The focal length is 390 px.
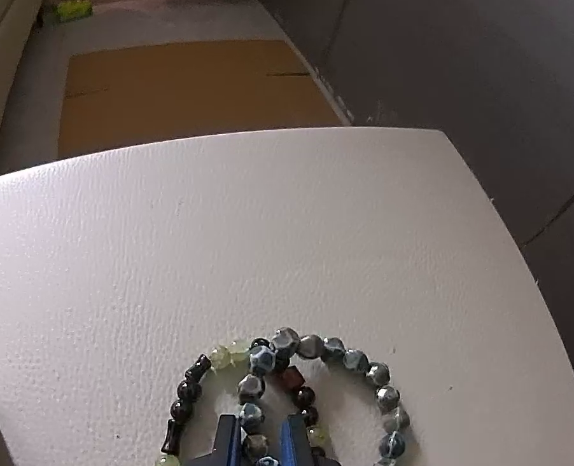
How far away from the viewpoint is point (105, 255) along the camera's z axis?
0.139m

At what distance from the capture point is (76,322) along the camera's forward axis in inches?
4.78

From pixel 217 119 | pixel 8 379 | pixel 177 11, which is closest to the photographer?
pixel 8 379

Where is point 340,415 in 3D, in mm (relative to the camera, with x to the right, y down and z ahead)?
(19, 61, 122)

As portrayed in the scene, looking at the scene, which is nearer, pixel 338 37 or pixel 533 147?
pixel 533 147

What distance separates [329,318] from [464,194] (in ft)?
0.387

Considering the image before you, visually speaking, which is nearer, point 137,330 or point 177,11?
point 137,330

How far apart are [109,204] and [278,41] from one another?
1188 mm

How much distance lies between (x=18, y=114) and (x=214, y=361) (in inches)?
38.70

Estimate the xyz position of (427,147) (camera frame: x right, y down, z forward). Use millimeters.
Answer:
(83, -54, 221)

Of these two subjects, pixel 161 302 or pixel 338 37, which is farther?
pixel 338 37

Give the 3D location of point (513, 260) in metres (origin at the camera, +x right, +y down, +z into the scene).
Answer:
(0.121, 0.008, 0.185)

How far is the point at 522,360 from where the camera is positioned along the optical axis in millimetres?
152

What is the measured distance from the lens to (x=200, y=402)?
115mm

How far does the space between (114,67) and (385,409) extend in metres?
1.098

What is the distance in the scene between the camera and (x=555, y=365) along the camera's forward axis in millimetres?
154

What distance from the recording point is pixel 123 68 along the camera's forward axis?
94.4 centimetres

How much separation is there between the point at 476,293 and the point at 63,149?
82.7 cm

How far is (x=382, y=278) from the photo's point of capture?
0.159 meters

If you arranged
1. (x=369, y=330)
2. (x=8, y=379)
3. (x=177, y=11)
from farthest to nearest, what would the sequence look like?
(x=177, y=11), (x=369, y=330), (x=8, y=379)

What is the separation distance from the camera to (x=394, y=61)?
2.494ft

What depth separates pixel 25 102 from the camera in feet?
2.666

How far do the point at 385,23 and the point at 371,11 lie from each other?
0.061 meters
